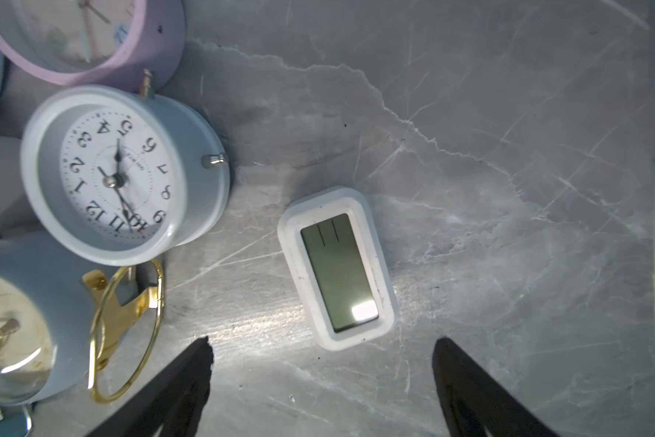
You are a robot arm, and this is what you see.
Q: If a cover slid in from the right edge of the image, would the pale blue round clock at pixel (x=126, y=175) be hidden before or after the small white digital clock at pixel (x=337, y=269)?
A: after
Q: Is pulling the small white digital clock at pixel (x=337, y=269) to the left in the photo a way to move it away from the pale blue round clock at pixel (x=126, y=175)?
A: no
